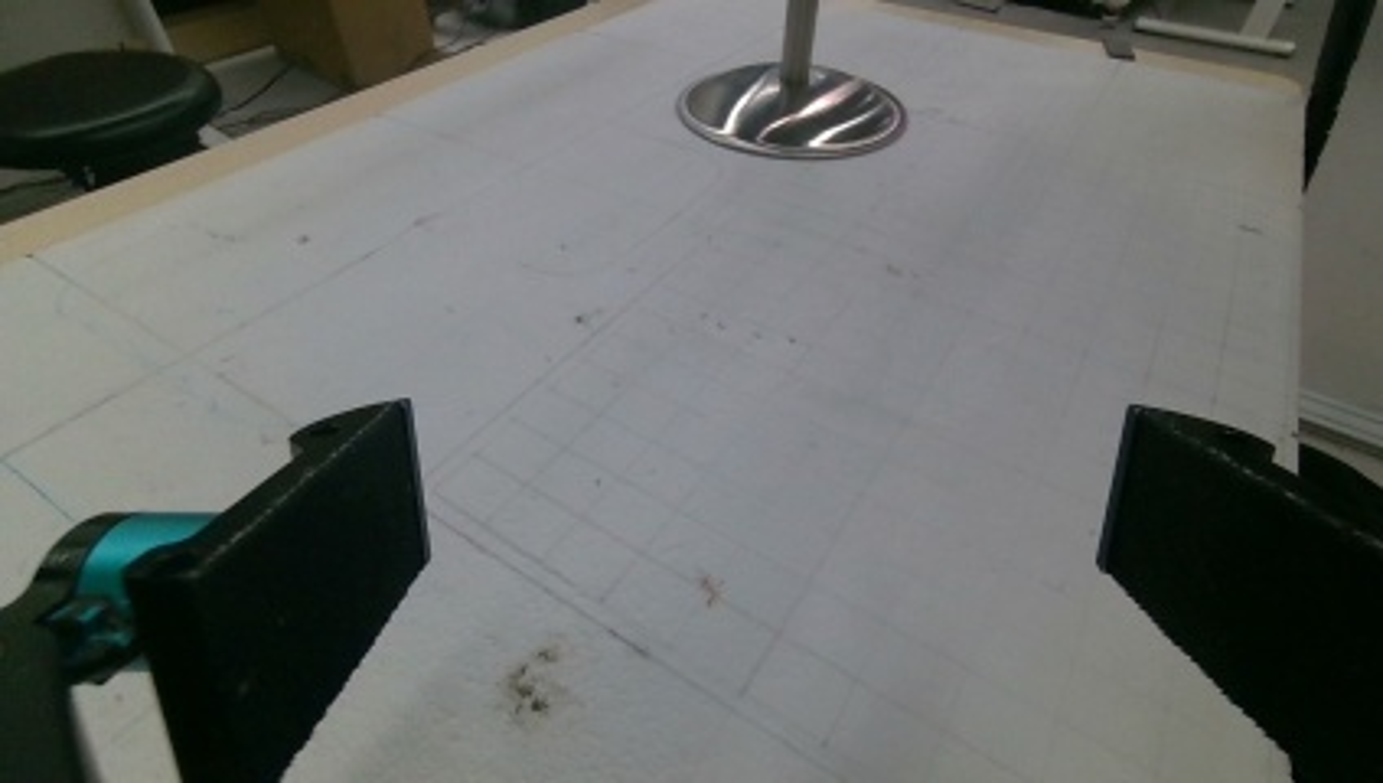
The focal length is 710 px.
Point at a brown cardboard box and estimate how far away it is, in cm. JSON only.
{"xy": [357, 40], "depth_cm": 194.7}
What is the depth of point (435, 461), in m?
0.242
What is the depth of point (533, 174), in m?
0.395
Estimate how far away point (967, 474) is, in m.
0.242
